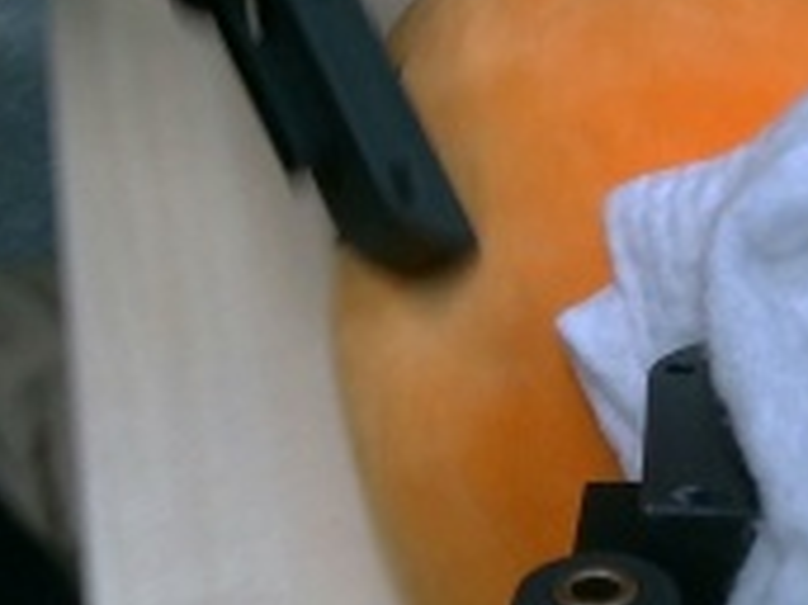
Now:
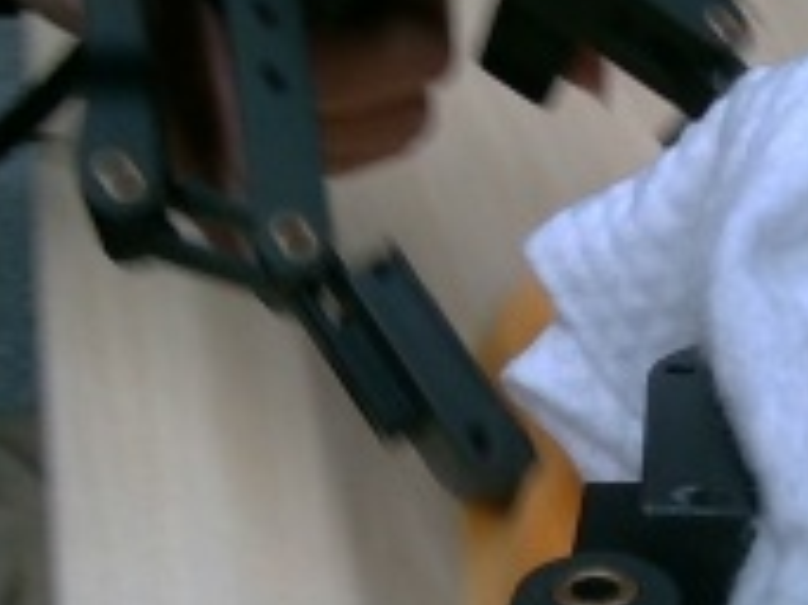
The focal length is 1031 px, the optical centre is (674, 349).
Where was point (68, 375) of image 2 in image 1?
[88, 215]
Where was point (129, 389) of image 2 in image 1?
[155, 232]
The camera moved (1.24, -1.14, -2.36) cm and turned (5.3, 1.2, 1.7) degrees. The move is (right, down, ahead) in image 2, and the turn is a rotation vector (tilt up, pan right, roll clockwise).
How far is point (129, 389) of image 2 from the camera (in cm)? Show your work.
Match in image 1: (155, 232)
Lens distortion: small
With the camera's turn undone = (155, 232) rotated by (-5.3, -1.2, -1.7) degrees = (129, 343)
Shift in y = 343 − 389 = -46 px
Pixels from centre = 343 − 349 = -6 px
Depth = (focal length × move down − pixels from centre × move ahead) ÷ shift = (1031 × (-1.14) − (-6) × (-2.36)) ÷ (-46) = (-1175.34 − 14.16) ÷ (-46) = -1189.5 ÷ (-46) = 25.9 cm
